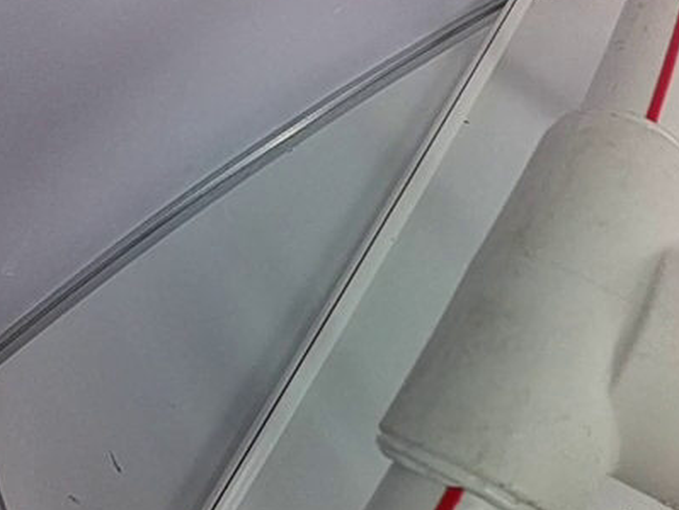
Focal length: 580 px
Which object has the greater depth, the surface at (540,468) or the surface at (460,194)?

the surface at (460,194)

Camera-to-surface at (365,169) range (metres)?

0.584 m

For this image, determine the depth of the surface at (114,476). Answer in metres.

0.494 m

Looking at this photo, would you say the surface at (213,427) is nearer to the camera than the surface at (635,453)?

no

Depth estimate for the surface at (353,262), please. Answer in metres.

0.529 m

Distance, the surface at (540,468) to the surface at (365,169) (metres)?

0.527 m

